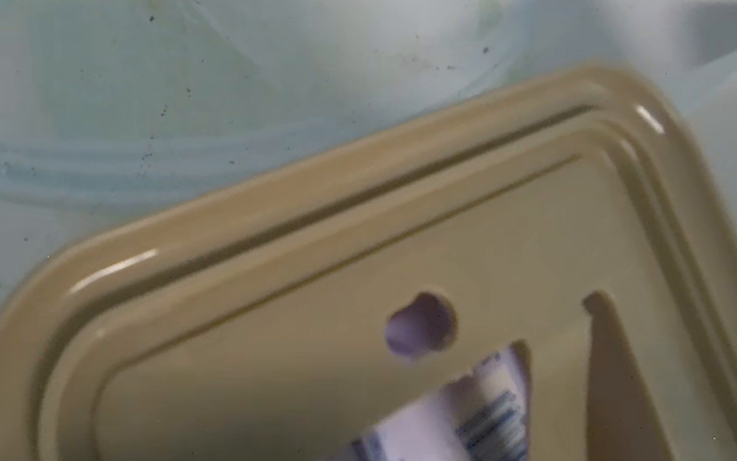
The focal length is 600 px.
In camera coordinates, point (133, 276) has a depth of 8 cm.
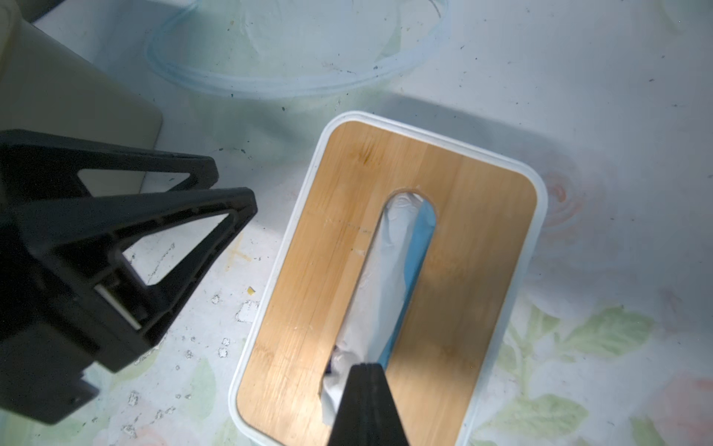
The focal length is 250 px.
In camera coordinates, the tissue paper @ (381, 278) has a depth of 13 cm.
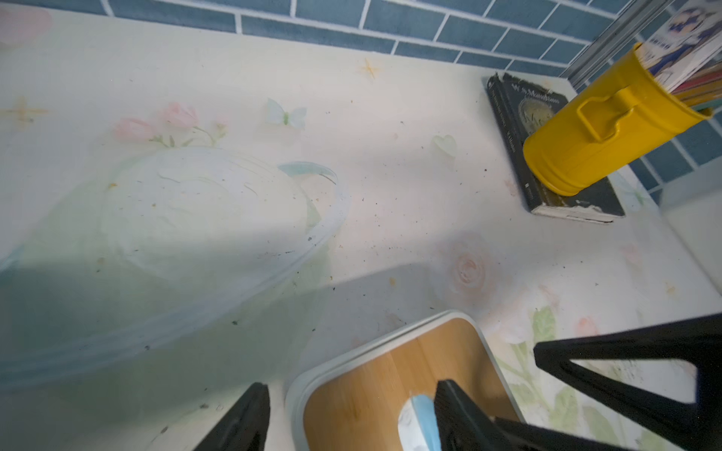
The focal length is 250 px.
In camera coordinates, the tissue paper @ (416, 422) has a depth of 13 cm.
